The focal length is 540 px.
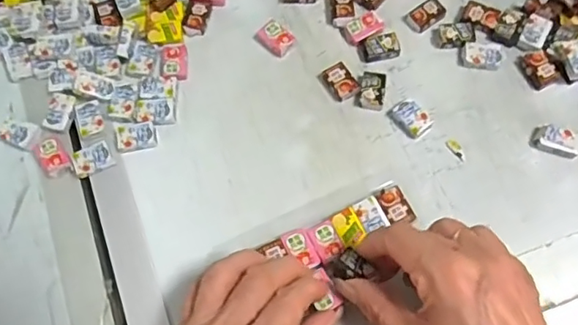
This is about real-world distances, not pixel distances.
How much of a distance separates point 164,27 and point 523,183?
273 millimetres

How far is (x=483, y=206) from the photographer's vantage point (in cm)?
35.2

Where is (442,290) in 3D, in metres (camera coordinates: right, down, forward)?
(0.071, 0.060, 0.252)

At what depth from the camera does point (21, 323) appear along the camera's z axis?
0.335m

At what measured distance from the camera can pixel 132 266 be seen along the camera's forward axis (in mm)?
344

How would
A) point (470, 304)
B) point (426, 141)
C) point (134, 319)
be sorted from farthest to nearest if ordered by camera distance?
point (426, 141) > point (134, 319) > point (470, 304)

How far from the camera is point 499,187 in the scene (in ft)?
1.169

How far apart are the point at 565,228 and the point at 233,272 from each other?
0.702ft

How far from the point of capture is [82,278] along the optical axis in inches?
13.60

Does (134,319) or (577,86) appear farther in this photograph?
(577,86)

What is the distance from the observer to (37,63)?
39.1 centimetres

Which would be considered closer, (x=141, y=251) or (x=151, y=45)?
(x=141, y=251)

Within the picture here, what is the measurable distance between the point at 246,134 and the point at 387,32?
12.9cm

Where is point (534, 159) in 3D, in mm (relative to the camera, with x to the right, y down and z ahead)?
(164, -2, 362)

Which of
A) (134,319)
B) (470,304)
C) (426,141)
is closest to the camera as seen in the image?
(470,304)

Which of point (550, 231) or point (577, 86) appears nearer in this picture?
point (550, 231)

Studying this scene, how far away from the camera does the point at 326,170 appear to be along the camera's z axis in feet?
1.194

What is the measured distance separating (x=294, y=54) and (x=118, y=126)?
0.135 meters

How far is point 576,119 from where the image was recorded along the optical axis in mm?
372

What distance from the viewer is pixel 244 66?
39.4 centimetres

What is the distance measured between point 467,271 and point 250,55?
0.223 metres

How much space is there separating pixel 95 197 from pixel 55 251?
0.042 metres

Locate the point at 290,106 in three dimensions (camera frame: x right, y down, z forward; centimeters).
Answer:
(0.1, -3.9, 38.2)
